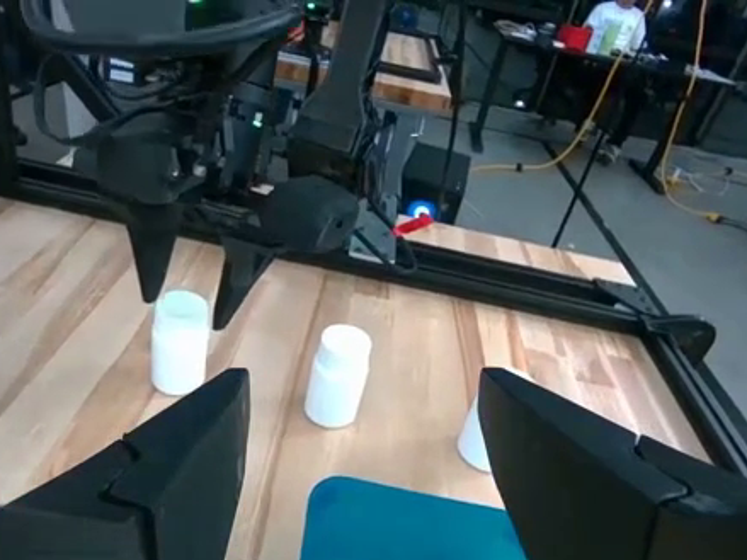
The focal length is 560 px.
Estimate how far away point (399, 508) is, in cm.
29.7
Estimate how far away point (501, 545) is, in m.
0.297
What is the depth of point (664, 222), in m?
3.609
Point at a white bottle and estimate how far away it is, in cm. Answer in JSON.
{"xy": [341, 360], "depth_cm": 37.9}
